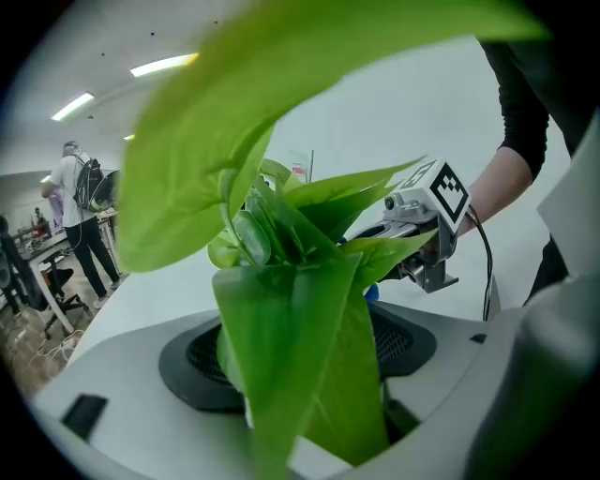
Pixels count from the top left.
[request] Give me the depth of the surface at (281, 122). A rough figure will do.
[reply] Depth: 2.1m.
